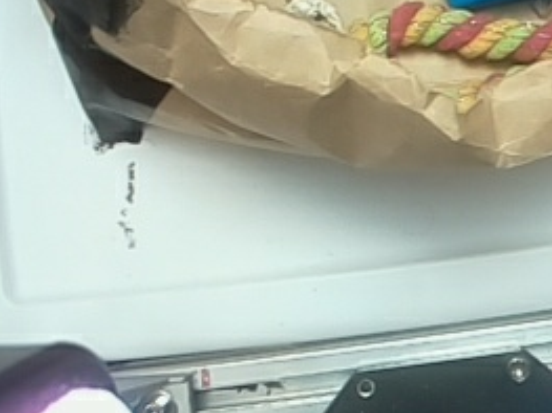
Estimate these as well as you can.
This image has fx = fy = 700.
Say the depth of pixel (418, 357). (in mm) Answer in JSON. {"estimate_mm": 283}
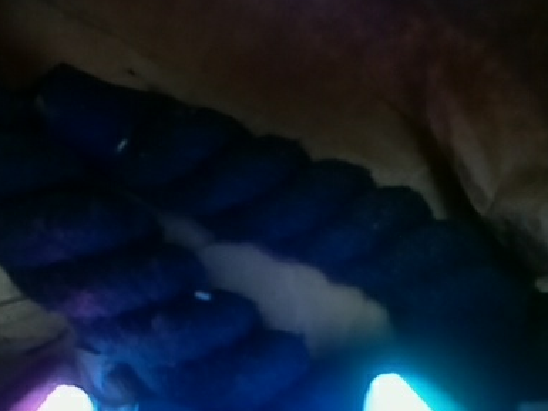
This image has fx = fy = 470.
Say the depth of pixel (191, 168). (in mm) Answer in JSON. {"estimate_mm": 60}
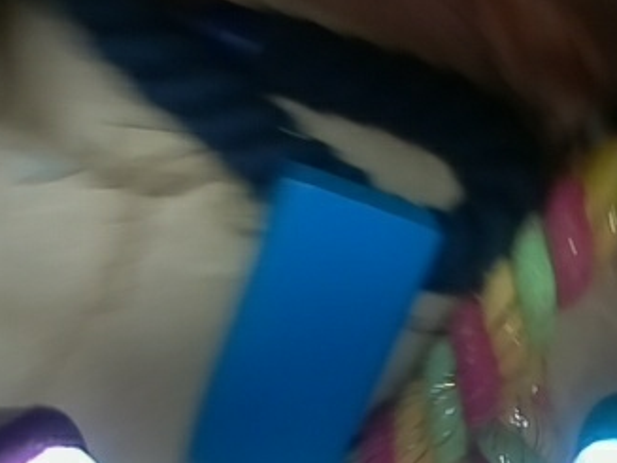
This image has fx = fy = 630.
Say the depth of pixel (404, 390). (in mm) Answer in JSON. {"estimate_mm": 123}
